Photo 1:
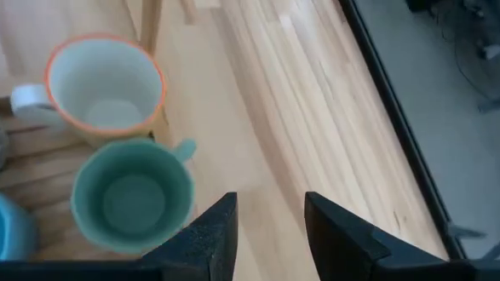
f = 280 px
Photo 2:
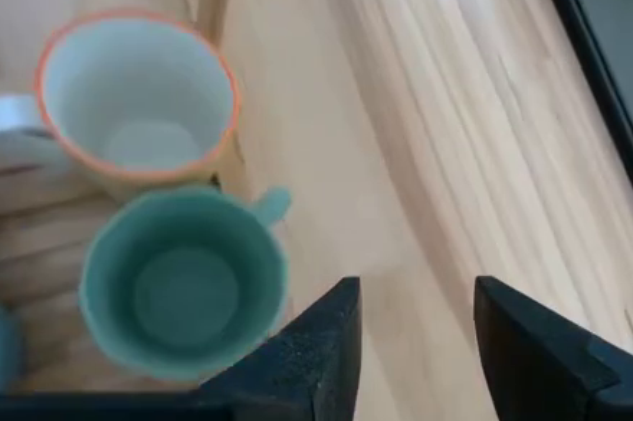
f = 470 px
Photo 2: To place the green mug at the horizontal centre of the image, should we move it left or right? right
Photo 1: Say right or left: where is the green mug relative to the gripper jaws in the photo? left
